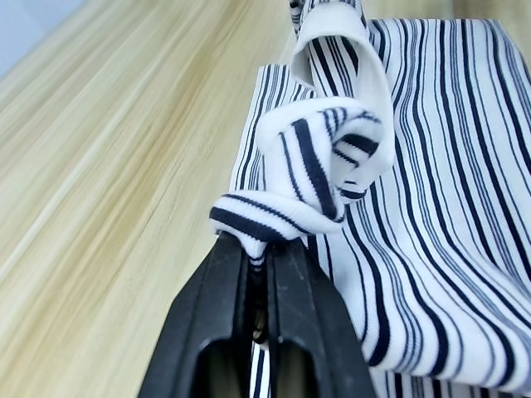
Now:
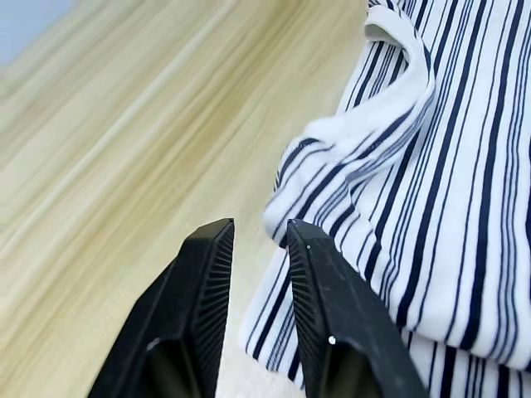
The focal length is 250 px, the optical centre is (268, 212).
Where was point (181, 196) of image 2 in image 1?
[106, 287]
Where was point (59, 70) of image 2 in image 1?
out of view
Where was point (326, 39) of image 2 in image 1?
[217, 124]
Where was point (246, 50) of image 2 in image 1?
[153, 137]
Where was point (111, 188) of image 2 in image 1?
[37, 291]
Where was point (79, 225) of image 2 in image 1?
[9, 335]
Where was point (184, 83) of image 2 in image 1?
[99, 174]
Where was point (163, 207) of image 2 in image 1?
[90, 301]
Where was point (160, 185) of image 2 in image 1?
[85, 279]
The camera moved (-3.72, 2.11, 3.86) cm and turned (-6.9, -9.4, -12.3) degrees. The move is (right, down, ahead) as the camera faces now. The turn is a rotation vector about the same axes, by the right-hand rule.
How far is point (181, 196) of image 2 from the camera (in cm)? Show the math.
Match in image 1: (106, 287)
Lens distortion: small
Corrected for the turn = (106, 287) rotated by (6.9, 9.4, 12.3) degrees = (154, 222)
Shift in x = 154 - 181 = -27 px
Pixels from centre = 154 - 268 = -114 px
Depth = (focal length · move right - pixels from centre · move ahead) / shift = (250 · (-3.72) - (-114) · 3.86) / (-27) = (-930 - (-440.04)) / (-27) = -489.96 / (-27) = 18.1 cm
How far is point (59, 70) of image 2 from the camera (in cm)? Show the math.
Match in image 1: out of view, so can't triangulate
Depth ≈ 37.9 cm
